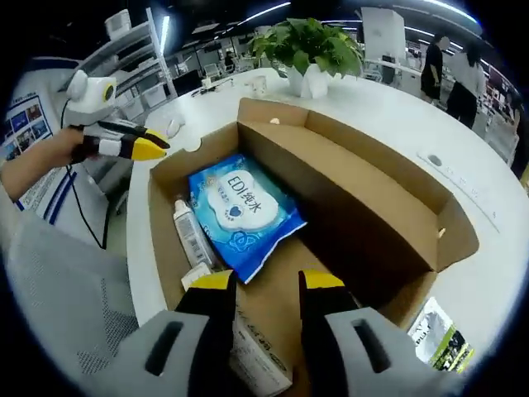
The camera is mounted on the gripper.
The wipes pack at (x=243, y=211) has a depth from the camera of 0.206 meters.
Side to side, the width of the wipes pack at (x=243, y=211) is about 0.107 meters.
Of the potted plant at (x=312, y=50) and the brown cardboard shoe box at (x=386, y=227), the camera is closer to the brown cardboard shoe box.
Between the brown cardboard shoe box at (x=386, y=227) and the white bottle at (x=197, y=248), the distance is 0.181 meters.
